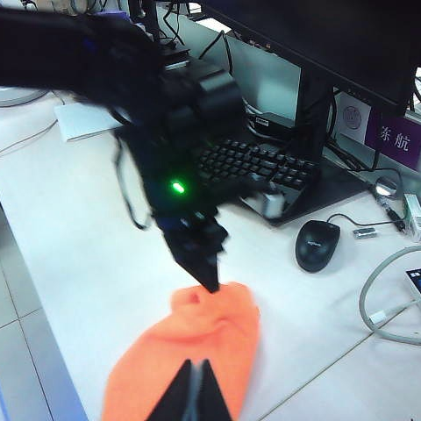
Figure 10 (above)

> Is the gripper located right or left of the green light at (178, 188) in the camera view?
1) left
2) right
2
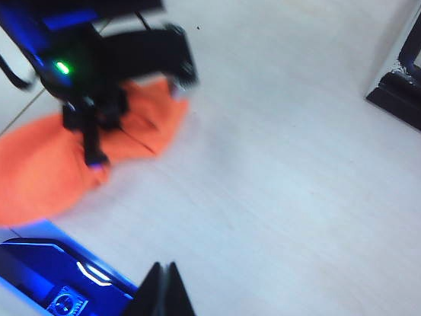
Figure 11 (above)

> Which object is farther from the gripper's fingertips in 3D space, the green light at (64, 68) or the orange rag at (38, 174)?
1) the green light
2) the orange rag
2
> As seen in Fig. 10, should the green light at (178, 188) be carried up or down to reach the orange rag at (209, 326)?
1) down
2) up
1
